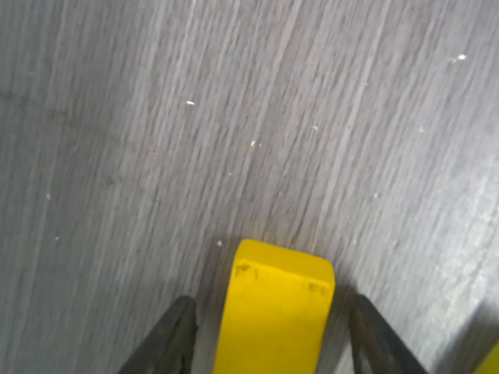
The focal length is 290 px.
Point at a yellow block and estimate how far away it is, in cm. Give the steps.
Position in the image: (279, 296)
Endpoints: (220, 328), (319, 350)
Span in the image = sqrt((319 - 220)^2 + (350 - 328)^2) = 101 px
Real span: about 2.7 cm
Depth = focal length * real span / span in the image = 290 * 2.7 / 101 = 7.8 cm
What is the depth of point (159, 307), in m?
0.097
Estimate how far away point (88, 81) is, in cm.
9.3
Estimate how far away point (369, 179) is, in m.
0.088
